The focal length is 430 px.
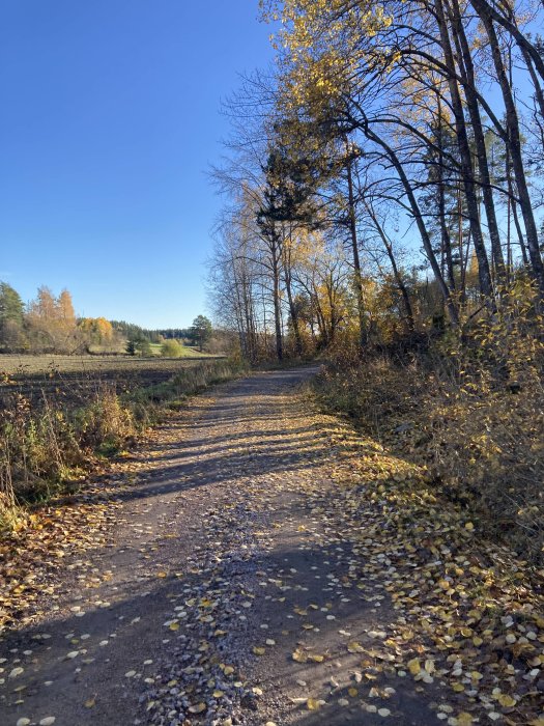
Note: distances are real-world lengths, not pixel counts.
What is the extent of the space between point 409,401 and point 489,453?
18.5ft

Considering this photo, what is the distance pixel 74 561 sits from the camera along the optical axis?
452cm

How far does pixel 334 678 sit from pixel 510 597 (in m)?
1.74

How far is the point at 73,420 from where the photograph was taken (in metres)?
8.65

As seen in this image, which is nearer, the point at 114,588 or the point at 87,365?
the point at 114,588

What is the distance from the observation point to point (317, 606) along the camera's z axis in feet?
12.0

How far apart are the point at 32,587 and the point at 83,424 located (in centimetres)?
475

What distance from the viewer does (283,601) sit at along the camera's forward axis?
370cm

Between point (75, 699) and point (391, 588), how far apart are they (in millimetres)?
2598

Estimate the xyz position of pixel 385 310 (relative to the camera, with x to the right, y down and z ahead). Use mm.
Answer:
(5222, -2397, 19766)

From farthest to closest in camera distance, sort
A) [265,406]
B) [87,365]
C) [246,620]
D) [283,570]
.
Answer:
[87,365] > [265,406] > [283,570] > [246,620]

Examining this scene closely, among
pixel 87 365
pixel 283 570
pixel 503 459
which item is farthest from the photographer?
pixel 87 365

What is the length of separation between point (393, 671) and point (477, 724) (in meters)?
0.56

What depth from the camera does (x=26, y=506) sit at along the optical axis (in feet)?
18.6

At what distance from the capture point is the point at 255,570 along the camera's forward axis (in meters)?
4.20

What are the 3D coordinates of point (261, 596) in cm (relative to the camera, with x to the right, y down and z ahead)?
(-9, 204, 377)

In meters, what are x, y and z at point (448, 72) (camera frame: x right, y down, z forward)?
(4.15, -6.85, 10.16)

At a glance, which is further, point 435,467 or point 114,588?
point 435,467

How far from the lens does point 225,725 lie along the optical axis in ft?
8.09

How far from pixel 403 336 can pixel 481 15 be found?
435 inches

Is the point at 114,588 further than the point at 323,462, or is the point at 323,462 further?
the point at 323,462

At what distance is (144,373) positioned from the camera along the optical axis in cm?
2589

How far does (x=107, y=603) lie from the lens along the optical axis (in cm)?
376
